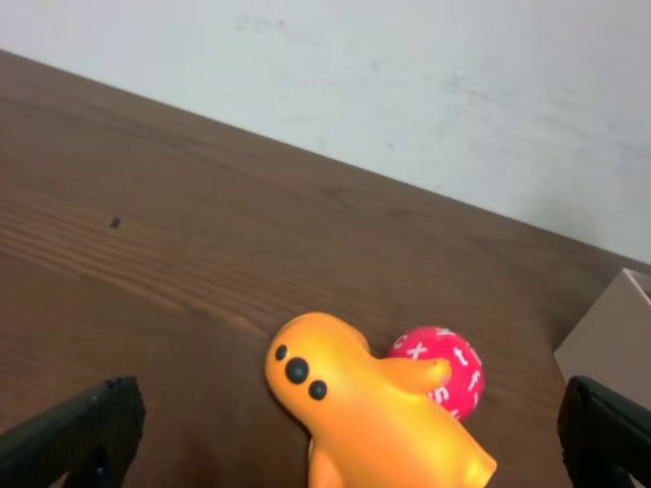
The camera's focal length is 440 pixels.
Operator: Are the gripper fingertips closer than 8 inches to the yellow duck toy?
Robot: yes
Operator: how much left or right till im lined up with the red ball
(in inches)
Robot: right: 2.1 inches
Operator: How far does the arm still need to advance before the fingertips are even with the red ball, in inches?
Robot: 5.9 inches
